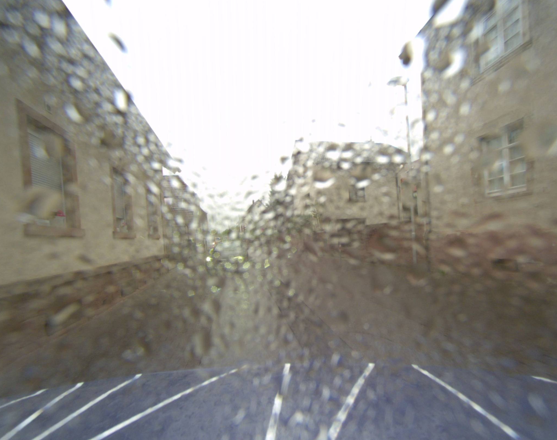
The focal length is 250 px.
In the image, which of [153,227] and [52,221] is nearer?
[52,221]

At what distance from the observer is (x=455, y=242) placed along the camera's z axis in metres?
6.52

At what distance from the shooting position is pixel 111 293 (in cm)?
624

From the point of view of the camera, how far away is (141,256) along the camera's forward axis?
28.4 ft

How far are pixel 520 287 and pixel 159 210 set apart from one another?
1227 centimetres

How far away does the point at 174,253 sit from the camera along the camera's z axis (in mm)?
18134

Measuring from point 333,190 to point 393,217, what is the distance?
547 cm

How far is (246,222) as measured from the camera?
67504 mm

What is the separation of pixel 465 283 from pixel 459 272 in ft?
1.24

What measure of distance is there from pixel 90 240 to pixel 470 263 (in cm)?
909

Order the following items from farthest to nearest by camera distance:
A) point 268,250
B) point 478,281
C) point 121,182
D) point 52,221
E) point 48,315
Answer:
point 268,250, point 121,182, point 478,281, point 52,221, point 48,315

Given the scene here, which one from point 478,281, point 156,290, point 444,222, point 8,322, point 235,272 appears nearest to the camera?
point 8,322

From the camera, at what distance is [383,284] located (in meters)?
6.90

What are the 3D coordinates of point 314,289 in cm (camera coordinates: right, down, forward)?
(109, 209, 722)

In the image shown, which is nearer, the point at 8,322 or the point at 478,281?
the point at 8,322

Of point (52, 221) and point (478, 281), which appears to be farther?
point (478, 281)

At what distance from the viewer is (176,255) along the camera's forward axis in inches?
717

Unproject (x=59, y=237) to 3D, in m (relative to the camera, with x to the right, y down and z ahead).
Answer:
(-3.92, 0.33, 4.62)

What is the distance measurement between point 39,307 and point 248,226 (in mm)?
63726

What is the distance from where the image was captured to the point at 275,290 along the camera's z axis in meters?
7.71

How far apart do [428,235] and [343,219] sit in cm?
1086

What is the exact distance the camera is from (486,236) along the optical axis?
18.7ft

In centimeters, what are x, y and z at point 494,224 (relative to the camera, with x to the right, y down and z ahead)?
(500, 12, 554)
